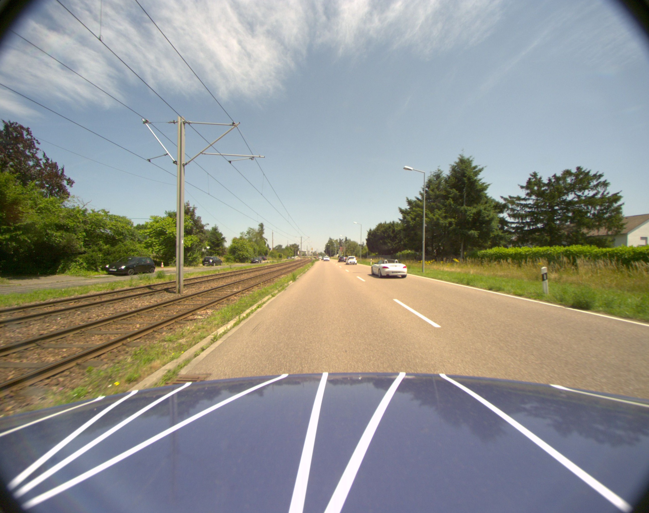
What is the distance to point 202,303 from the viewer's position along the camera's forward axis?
853cm

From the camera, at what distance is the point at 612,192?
30851 millimetres

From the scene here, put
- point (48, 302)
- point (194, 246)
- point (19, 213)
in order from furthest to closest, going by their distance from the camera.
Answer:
point (194, 246) > point (19, 213) > point (48, 302)

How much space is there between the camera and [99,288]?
407 inches

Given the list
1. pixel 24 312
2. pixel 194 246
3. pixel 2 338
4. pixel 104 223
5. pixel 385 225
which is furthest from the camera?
pixel 385 225

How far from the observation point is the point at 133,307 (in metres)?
7.60

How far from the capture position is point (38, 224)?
1307 cm

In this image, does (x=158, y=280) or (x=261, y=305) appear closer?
(x=261, y=305)

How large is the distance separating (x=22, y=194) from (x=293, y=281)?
18.6 metres

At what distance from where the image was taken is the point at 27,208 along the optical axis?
13.2m

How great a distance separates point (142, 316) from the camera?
6.45 meters

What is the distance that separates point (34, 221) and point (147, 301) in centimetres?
1113

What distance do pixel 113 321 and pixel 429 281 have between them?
13617 millimetres

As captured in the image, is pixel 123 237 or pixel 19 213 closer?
pixel 19 213

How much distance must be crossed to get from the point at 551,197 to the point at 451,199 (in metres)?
15.5

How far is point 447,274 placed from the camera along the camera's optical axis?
16.0 metres

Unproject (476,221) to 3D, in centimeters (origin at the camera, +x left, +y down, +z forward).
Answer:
(-1890, -473, 2852)

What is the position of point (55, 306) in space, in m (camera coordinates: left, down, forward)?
(8.67, 1.54, 7.30)

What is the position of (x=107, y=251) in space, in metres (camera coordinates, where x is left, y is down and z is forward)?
(17.30, -0.61, 18.10)

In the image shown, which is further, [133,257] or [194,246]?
[194,246]

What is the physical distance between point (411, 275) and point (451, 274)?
14.9 ft

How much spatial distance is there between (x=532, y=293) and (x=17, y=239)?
25.3 m

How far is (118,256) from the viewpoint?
751 inches
